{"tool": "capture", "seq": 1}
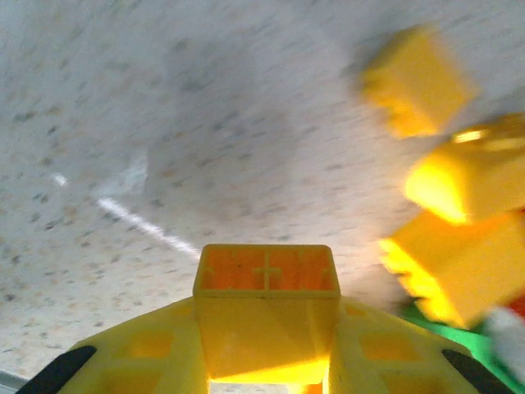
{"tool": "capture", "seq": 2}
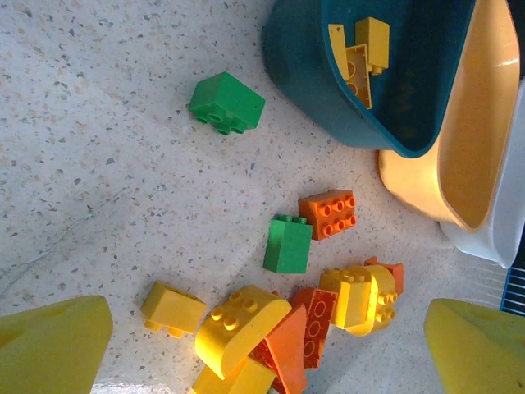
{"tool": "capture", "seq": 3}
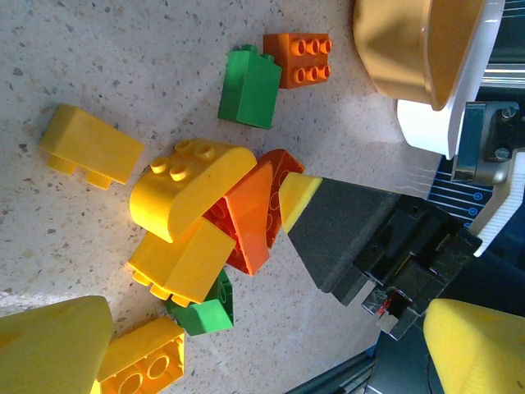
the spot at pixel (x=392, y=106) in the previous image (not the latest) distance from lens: 12 inches.
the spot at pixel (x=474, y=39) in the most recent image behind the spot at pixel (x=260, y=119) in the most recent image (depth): 6 inches.
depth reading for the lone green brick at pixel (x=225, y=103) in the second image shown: 7 inches.
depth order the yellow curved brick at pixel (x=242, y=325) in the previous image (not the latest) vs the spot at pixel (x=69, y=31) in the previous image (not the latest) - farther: The yellow curved brick at pixel (x=242, y=325) in the previous image (not the latest).
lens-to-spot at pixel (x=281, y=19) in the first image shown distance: 4 inches.
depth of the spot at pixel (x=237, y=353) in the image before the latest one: 8 inches.
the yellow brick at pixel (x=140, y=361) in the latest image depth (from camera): 6 inches.
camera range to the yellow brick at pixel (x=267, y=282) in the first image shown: 3 inches.
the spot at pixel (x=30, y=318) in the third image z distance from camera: 3 inches.
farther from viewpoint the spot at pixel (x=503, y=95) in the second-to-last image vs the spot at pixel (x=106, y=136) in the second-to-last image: The spot at pixel (x=503, y=95) in the second-to-last image.
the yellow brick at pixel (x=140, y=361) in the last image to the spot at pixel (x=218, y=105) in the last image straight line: 6 inches.
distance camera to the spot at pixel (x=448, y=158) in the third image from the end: 5 inches.
